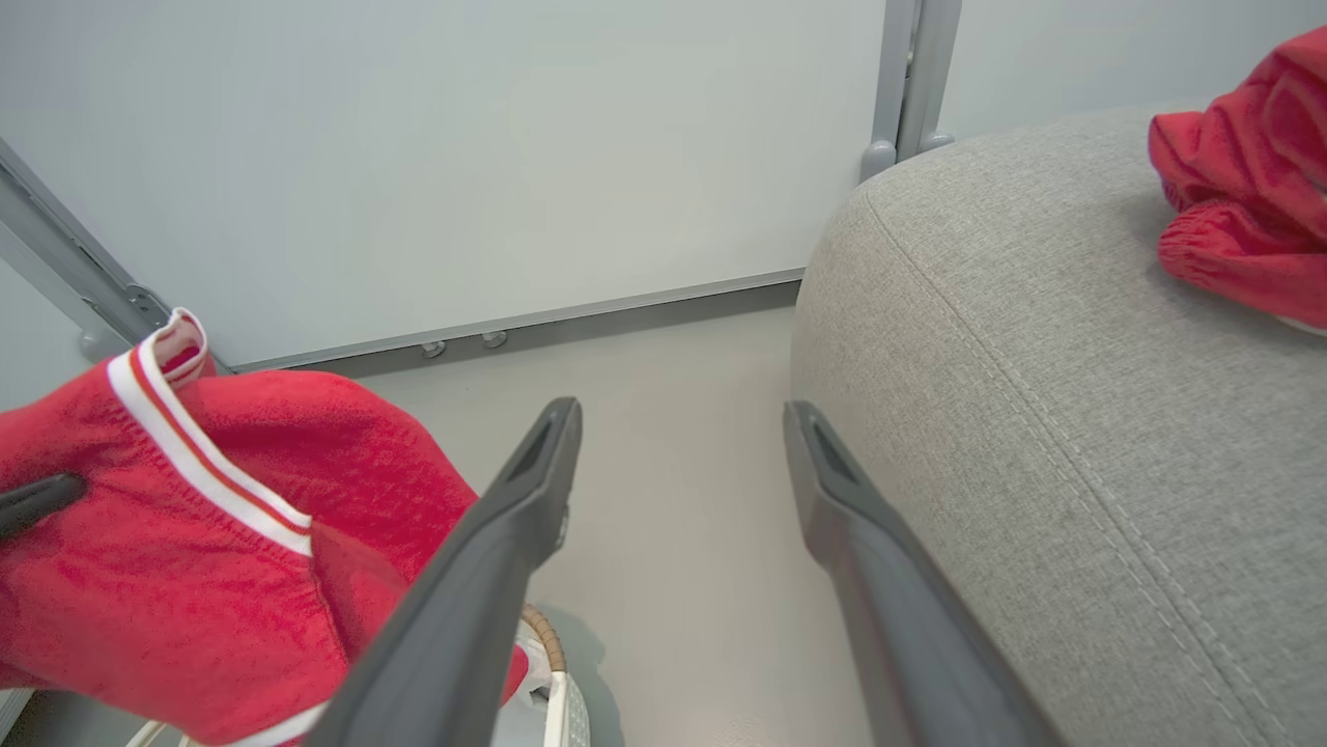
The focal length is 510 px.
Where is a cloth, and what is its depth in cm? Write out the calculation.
Location: (204, 587)
Edges: (130, 710), (272, 373)
Size in pixels = √((272 − 130)² + (710 − 373)²) = 366 px
Actual size ≈ 13.5 cm
Distance = focal length × actual size ÷ size in pixels = 510 × 13.5 ÷ 366 = 18.8 cm
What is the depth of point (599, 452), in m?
0.634
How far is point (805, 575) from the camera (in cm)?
48.9
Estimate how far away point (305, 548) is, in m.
0.202
